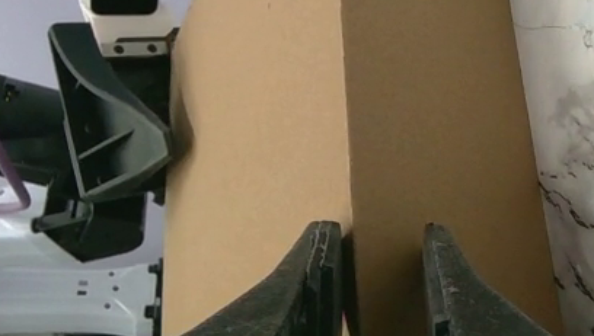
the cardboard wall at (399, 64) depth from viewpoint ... 15.7 centimeters.
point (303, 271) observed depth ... 10.9 centimeters.
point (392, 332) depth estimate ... 13.0 centimeters.
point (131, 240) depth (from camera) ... 51.8 centimeters.
